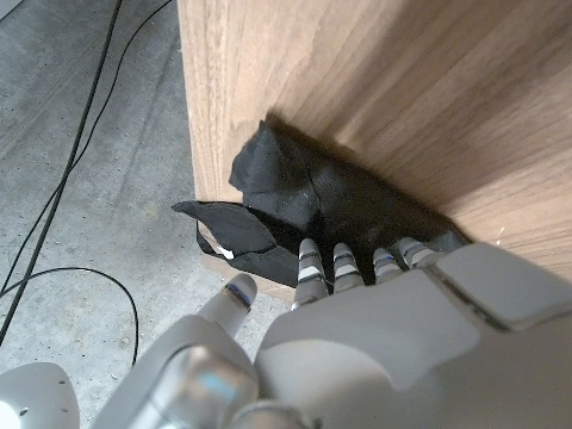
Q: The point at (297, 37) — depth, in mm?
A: approx. 109 millimetres
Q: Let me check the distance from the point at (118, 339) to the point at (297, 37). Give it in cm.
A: approx. 92.1 centimetres
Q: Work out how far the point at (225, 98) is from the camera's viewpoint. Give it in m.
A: approx. 0.157 metres
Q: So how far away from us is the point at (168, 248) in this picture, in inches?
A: approx. 34.8 inches
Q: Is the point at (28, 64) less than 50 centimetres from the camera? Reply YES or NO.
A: NO
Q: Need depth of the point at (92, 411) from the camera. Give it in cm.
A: approx. 73.9 centimetres
